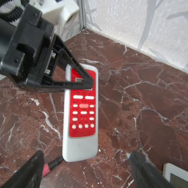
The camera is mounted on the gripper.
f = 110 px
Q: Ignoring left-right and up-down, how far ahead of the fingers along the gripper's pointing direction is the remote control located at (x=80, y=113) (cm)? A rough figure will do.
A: Roughly 6 cm ahead of the tips.
